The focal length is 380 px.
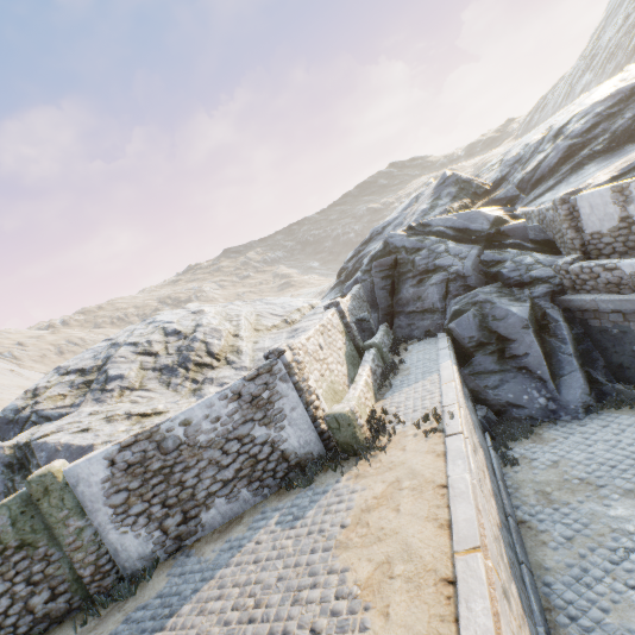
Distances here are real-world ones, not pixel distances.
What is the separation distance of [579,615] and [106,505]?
386 inches

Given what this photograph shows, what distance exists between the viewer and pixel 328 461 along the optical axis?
381 inches

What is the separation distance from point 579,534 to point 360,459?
5.03m

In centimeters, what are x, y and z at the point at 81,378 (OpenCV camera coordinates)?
(-1090, 286, 1696)

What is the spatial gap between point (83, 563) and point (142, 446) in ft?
8.99

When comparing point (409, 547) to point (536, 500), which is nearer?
point (409, 547)

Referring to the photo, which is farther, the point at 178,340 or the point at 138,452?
the point at 178,340

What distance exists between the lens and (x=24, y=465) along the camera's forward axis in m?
10.6

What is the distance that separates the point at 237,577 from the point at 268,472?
8.73 feet

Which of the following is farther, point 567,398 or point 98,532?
point 567,398

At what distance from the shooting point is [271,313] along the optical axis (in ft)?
76.4

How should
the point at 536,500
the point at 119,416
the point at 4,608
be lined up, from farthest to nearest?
the point at 119,416 → the point at 536,500 → the point at 4,608

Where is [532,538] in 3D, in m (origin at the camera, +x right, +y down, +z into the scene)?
(5.02, 5.20, 8.96)

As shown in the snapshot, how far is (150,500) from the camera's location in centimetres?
857

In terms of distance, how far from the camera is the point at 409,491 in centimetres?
715

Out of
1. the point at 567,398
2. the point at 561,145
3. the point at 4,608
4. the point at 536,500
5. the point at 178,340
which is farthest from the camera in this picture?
the point at 561,145

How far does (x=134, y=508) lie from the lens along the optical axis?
847cm

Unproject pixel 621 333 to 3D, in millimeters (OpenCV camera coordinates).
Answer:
(9219, 527, 12008)

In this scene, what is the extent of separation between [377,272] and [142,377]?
1162 centimetres

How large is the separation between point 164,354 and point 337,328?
8179 millimetres

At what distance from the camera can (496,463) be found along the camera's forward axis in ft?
38.1

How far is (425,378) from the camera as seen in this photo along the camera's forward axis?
1217 centimetres

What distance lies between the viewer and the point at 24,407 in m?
15.4
